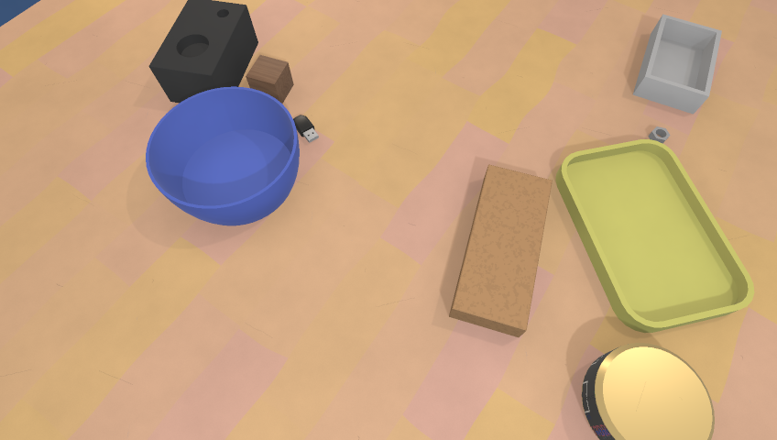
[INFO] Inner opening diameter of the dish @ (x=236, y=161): 129 mm
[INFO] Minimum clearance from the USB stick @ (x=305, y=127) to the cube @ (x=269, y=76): 29 mm
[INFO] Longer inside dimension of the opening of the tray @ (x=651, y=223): 170 mm
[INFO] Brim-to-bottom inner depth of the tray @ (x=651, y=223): 13 mm
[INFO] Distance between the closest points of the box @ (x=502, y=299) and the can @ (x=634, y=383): 58 mm
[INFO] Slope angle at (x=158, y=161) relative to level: 84 degrees
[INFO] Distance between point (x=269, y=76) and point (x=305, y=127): 66 mm
